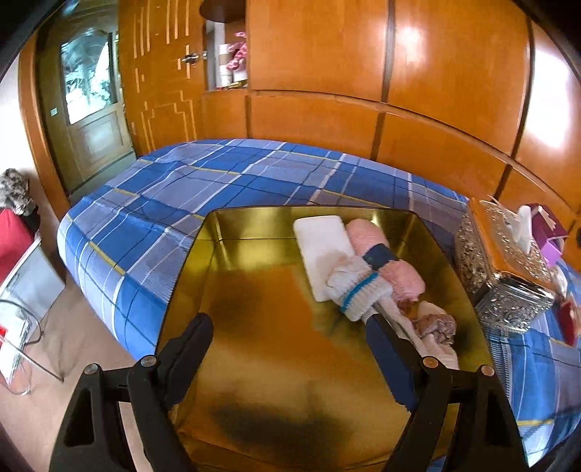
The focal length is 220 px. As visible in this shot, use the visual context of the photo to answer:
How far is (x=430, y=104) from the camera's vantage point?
0.361 m

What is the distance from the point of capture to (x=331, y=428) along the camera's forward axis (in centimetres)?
14.2

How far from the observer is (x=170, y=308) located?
0.167 metres

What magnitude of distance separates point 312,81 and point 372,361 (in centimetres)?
60.9

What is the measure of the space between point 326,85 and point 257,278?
1.676 ft

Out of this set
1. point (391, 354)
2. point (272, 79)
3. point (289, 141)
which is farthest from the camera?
point (289, 141)

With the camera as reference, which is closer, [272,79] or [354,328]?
[354,328]

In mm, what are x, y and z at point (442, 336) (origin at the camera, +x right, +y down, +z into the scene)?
(140, 76, 159)

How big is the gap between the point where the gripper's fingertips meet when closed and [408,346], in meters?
0.073

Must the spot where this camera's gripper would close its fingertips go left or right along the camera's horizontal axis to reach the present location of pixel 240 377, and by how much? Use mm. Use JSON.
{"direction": "left", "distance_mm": 43}

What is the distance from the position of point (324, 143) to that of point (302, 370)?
1.863 feet

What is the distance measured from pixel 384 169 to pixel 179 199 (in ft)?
1.514

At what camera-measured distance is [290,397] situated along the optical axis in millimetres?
164

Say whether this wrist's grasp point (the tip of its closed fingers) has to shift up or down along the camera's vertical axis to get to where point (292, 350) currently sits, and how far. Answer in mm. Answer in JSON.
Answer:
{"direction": "down", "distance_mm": 56}

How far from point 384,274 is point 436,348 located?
0.094 meters

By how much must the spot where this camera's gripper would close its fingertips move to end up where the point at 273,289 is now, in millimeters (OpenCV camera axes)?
(-16, 6, 114)

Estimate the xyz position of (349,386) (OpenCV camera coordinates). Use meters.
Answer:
(0.054, 0.119, 0.169)

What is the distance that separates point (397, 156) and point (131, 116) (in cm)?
187.7

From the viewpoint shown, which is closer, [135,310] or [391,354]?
[391,354]

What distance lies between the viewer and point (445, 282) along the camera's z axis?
20.3 cm

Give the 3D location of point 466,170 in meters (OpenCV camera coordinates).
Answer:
(0.464, -0.218, 0.416)

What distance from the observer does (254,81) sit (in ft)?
1.646

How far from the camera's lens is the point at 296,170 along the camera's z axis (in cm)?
45.3

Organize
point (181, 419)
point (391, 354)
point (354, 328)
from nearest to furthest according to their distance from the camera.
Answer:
1. point (391, 354)
2. point (181, 419)
3. point (354, 328)

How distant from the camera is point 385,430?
13.5 cm

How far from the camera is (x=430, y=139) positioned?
1.376ft

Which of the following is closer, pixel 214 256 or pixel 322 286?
pixel 322 286
